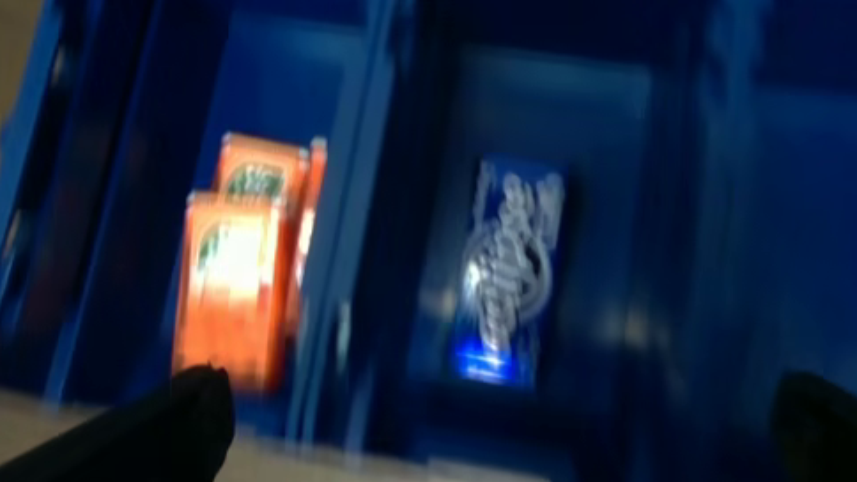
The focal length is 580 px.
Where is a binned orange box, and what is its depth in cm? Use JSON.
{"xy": [238, 240], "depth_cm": 20.3}
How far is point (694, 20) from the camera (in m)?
0.179
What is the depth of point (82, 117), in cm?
17.2
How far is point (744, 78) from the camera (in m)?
0.155
